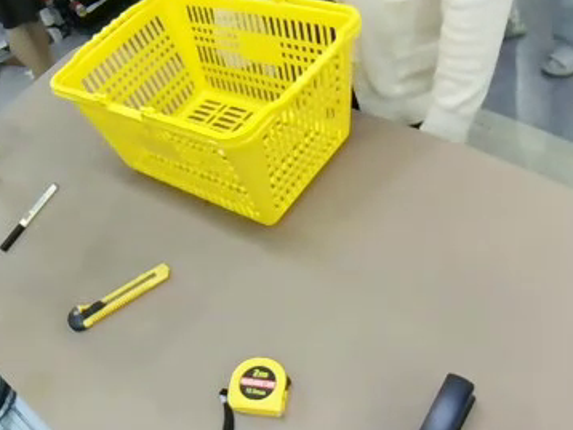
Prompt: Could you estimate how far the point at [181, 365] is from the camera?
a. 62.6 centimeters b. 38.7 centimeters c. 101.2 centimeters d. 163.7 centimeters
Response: a.

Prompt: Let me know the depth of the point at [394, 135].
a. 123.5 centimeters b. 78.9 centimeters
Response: b.

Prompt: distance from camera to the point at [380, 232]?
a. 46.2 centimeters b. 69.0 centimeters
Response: b.

